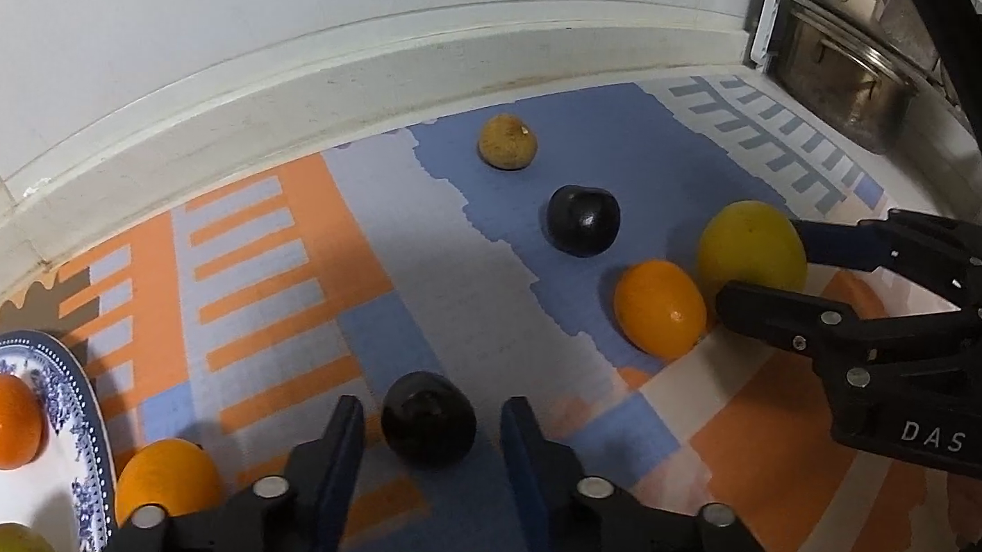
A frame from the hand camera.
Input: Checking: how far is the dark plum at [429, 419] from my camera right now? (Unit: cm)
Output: about 11 cm
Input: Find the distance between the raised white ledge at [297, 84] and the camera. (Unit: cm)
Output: about 21 cm
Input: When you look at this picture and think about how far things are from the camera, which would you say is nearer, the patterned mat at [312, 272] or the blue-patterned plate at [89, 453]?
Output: the blue-patterned plate
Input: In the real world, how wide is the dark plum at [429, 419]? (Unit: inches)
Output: about 1 in
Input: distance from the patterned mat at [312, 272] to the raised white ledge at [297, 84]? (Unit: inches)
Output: about 5 in
